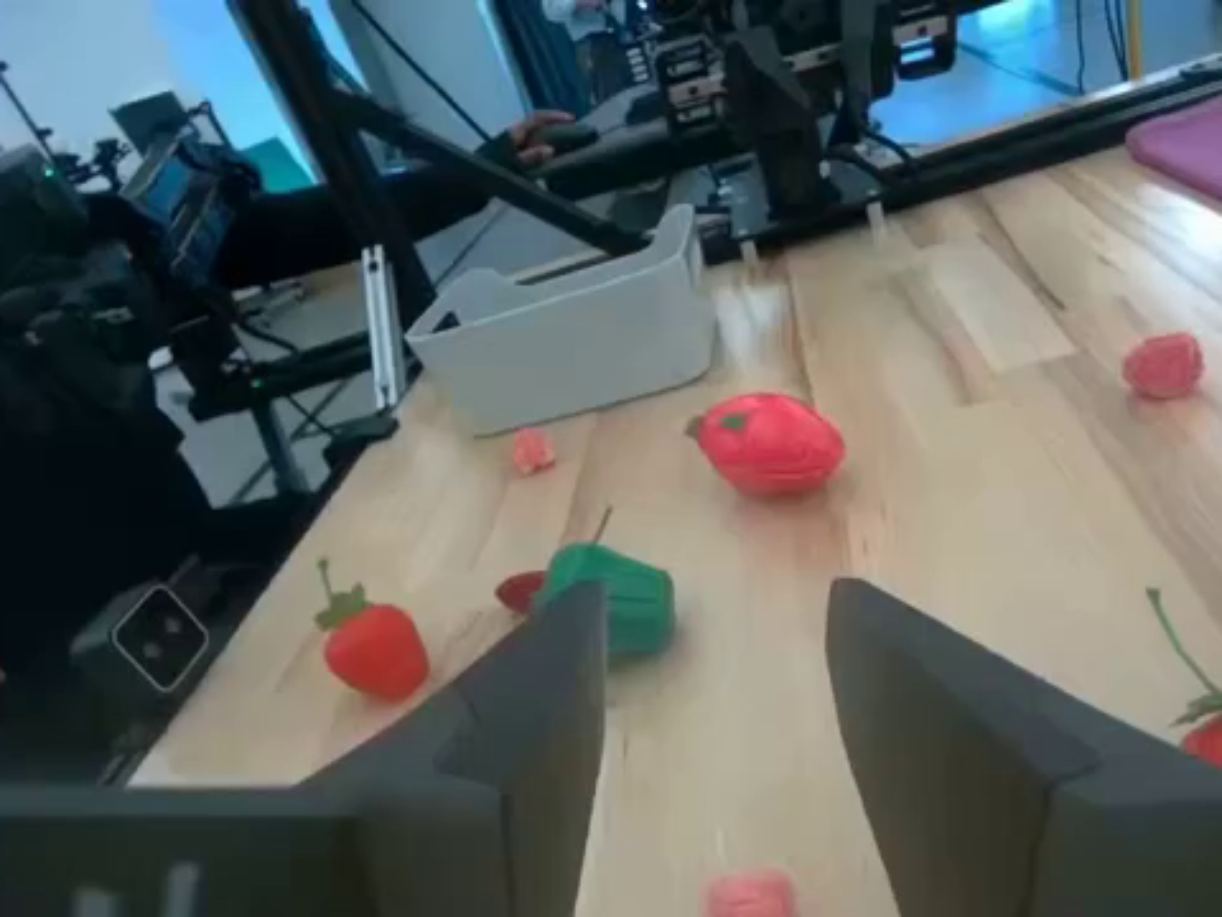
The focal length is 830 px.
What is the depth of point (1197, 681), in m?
0.244
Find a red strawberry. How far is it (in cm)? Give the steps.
Pixel: (378, 658)
Opposite edges: (336, 677), (382, 607)
Apparent span = √((382 - 336)² + (677 - 607)²) = 84 px
Real span ≈ 3.4 cm
Distance = focal length × real span / apparent span = 830 × 3.4 / 84 = 33.6 cm
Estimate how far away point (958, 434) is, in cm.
39.0
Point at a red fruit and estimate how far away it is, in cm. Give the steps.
Pixel: (772, 447)
Opposite edges: (728, 401), (814, 487)
Apparent span = √((814 - 728)² + (487 - 401)²) = 122 px
Real span ≈ 5.6 cm
Distance = focal length × real span / apparent span = 830 × 5.6 / 122 = 38.1 cm
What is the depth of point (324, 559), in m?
0.496
